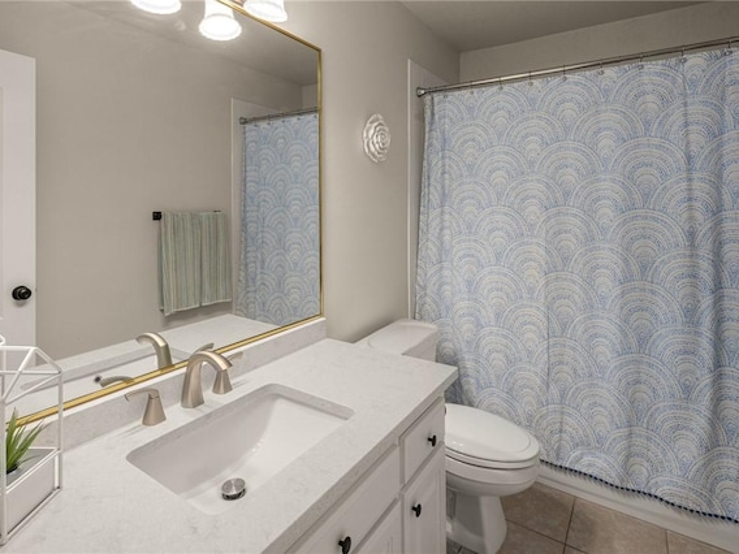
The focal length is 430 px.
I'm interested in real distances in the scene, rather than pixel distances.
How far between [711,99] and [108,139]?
2082 mm

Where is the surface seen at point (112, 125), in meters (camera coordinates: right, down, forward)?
(-0.59, -0.35, 0.98)

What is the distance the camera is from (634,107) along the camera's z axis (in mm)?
1845

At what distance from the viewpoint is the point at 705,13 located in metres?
2.27

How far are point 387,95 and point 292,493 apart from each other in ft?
6.05

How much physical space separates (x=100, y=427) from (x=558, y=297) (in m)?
1.88

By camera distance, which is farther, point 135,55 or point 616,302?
point 616,302

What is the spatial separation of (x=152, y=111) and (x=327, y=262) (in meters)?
0.84

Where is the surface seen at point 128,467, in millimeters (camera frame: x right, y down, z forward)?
(-463, 365, 819)

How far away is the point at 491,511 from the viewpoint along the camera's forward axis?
1822 mm

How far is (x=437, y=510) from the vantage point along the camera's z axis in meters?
1.33

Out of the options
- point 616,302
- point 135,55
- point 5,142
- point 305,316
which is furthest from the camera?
point 616,302

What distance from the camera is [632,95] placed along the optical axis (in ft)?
6.05

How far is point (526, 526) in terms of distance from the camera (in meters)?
1.98

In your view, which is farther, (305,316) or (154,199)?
(305,316)

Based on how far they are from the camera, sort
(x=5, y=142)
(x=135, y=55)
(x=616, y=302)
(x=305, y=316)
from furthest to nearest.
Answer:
(x=616, y=302)
(x=305, y=316)
(x=135, y=55)
(x=5, y=142)

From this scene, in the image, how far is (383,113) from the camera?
2067 millimetres

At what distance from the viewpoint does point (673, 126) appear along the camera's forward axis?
178 cm

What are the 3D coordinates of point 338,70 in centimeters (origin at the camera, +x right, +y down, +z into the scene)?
(-12, -83, 175)

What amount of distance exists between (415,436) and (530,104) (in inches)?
65.0

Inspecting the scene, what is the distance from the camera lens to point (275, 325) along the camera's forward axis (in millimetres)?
1487

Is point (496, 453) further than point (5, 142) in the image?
Yes

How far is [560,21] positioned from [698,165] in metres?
1.22
